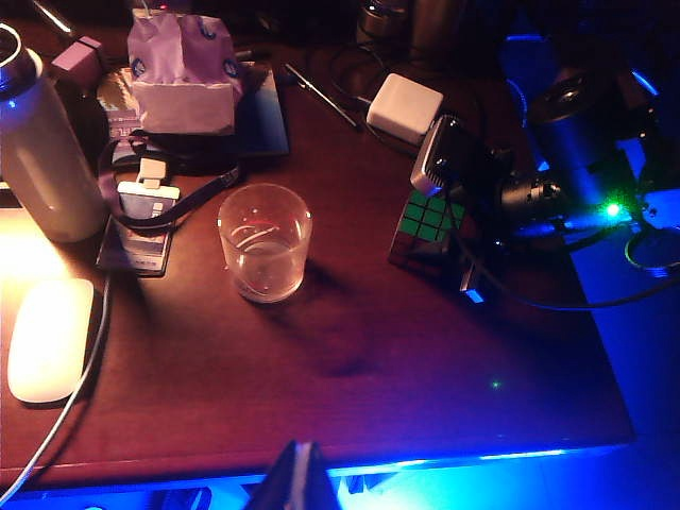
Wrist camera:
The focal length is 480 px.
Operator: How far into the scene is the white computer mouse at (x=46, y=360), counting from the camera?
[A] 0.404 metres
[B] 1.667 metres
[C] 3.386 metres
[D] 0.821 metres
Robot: A
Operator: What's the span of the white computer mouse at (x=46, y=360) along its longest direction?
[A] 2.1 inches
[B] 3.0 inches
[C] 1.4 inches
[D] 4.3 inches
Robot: D
